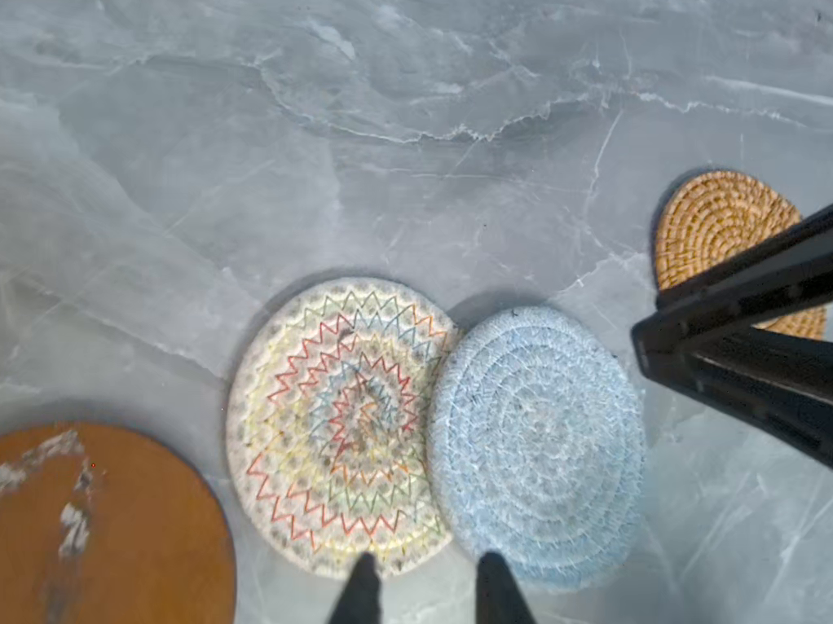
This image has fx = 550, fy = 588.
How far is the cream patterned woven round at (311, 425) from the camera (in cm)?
20.8
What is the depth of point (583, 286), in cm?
26.1
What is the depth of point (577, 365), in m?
0.245
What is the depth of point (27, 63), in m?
0.214
